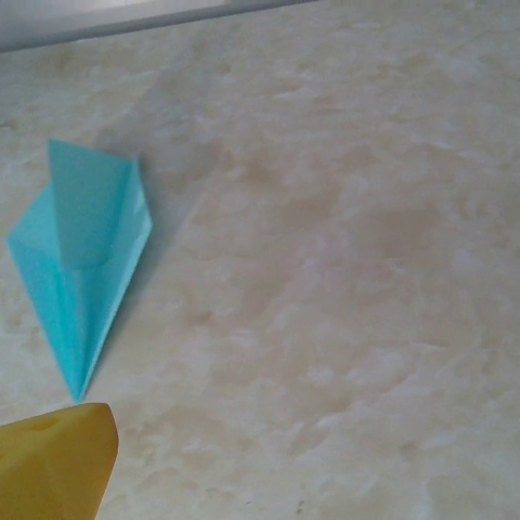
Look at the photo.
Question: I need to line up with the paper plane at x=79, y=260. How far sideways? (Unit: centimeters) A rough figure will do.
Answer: left 18 cm

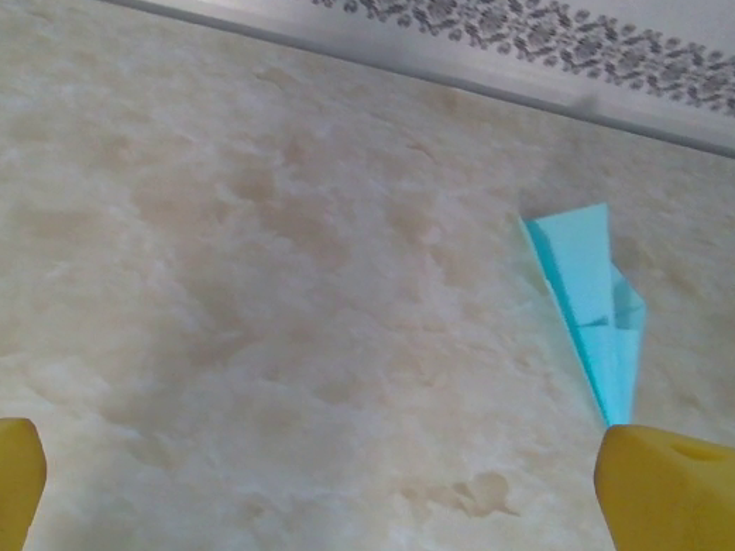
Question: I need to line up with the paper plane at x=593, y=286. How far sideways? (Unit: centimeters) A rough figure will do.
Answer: right 22 cm

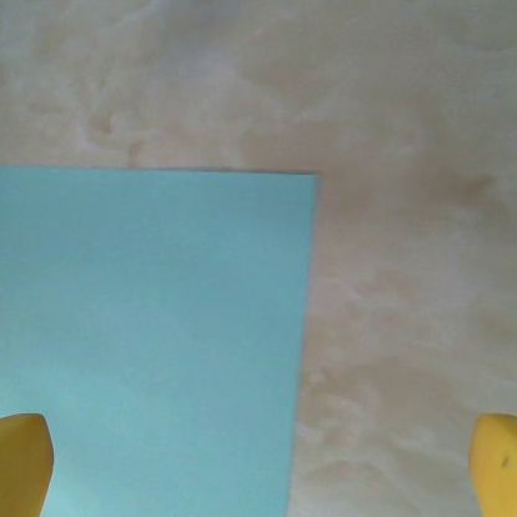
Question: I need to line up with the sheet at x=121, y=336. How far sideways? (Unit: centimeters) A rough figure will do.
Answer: left 6 cm

